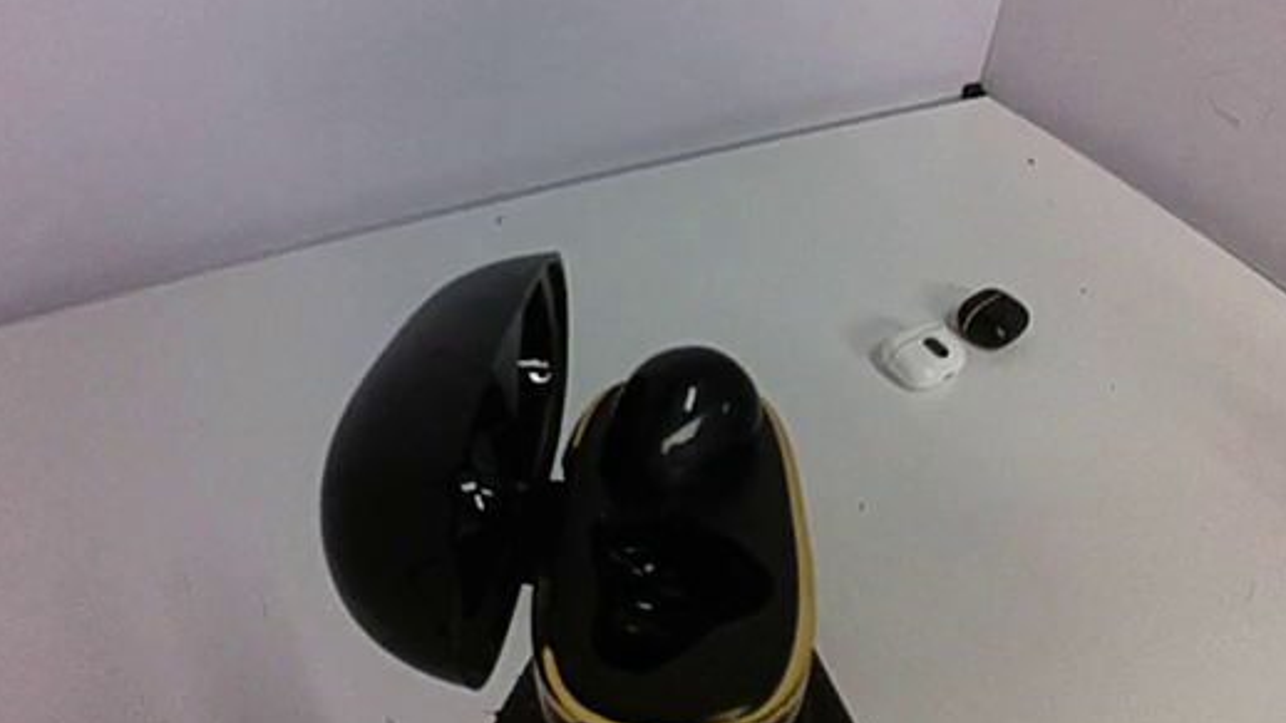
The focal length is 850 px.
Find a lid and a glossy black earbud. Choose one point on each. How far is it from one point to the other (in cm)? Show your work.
Lid: pixel (443, 445), depth ≈ 7.2 cm
Glossy black earbud: pixel (686, 413), depth ≈ 8.4 cm
Difference across the image ≈ 2.2 cm
Depth difference = 8.4 - 7.2 = 1.2 cm
Distance = √(difference across the image² + depth difference²) = √(2.2² + 1.2²) = 2.5 cm
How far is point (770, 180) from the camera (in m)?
0.72
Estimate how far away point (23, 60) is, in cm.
40.6
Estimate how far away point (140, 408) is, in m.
0.43
